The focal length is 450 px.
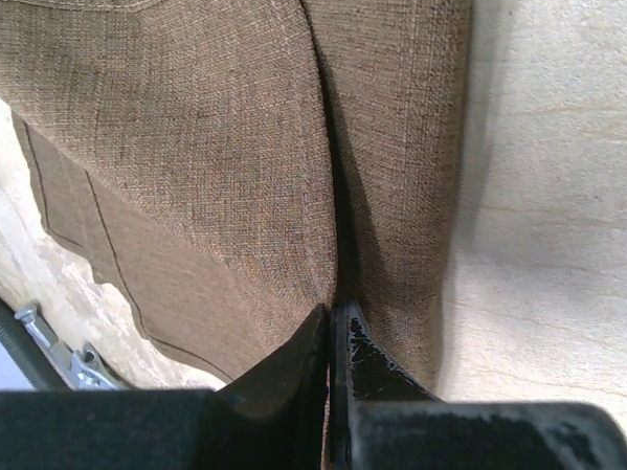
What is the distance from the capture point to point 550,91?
0.364 ft

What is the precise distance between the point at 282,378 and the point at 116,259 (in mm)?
227

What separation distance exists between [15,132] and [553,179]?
310 mm

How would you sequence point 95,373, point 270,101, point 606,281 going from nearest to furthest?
point 606,281
point 270,101
point 95,373

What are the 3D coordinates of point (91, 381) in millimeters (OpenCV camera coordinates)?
(-195, 130, 416)

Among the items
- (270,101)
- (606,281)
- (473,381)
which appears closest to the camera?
(606,281)

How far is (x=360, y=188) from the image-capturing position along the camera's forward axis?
14.4 cm

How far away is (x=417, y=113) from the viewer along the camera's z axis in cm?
12.5

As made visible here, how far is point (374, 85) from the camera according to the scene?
0.128 meters

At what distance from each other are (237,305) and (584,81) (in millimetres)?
177

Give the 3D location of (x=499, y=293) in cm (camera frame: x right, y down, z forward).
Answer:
(6.4, 2.0, 14.7)

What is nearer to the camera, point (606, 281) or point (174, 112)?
point (606, 281)

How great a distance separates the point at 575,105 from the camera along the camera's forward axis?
10.9 centimetres

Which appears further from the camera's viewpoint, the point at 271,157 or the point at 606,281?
the point at 271,157

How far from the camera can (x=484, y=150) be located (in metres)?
0.128

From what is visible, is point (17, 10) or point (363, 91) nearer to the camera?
point (363, 91)

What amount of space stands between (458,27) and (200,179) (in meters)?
0.098

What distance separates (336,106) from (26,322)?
441mm

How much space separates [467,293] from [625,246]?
0.174 ft

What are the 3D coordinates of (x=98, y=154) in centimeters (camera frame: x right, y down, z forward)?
(-7.5, -2.8, 16.7)

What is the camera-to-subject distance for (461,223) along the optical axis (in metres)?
0.143

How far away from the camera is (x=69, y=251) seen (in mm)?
337

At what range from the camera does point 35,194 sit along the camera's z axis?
30.3 cm
